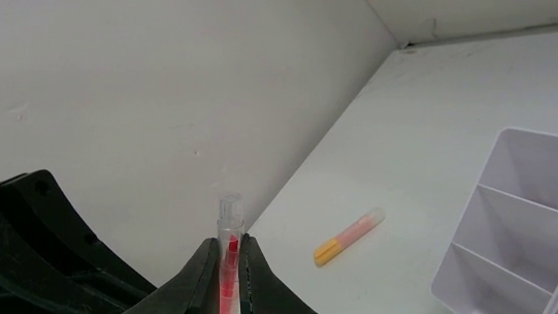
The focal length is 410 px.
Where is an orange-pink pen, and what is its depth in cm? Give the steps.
Position in the image: (325, 252)
Endpoints: (315, 260), (383, 210)
Size in the image = √((383 - 315)² + (260 - 210)²) = 84 px
True size ≈ 11.9 cm
Depth = focal length × true size / size in the image = 410 × 11.9 / 84 = 58.1 cm
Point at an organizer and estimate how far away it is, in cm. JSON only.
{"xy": [504, 278], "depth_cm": 32.3}
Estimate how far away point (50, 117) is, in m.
0.645
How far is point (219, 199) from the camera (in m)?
0.788
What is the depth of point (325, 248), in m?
0.584
